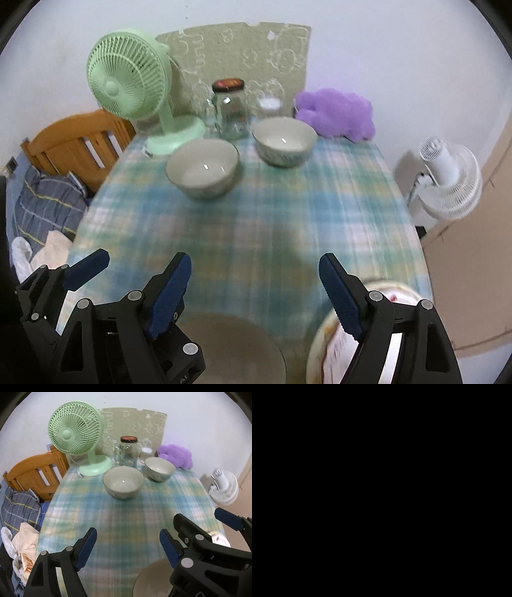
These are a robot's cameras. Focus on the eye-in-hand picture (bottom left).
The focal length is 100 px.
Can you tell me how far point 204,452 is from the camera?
1.539 ft

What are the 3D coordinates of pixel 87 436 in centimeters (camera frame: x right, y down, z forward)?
(-11.6, -17.8, 24.5)

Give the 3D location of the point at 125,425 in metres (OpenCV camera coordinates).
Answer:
(-0.007, -0.341, 0.399)

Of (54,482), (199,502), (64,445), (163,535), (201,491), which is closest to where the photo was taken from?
(163,535)

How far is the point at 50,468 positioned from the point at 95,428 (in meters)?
0.496

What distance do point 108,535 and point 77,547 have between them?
0.595 ft

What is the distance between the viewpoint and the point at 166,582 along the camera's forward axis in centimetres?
14.8

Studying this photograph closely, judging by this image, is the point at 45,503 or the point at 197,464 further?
the point at 45,503

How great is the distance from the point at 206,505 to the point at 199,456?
15.47 inches

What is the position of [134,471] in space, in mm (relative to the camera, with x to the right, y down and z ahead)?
(29, -78, 323)

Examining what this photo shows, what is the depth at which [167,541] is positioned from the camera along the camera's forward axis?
8.1cm

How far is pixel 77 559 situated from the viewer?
58 millimetres

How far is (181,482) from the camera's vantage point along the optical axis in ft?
1.294

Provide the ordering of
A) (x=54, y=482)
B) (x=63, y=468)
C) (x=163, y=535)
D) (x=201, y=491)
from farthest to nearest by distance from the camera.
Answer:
(x=54, y=482) → (x=63, y=468) → (x=201, y=491) → (x=163, y=535)

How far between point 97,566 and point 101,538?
0.075 metres

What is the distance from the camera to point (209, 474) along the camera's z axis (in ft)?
1.978

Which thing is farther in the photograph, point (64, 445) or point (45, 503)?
point (45, 503)

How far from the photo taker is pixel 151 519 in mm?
276

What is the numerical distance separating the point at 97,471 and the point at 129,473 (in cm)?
15.8

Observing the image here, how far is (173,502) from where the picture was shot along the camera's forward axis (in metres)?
0.320

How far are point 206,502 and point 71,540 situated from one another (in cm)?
52.9

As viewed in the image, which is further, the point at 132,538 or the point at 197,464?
the point at 197,464

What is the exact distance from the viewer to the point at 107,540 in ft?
0.763
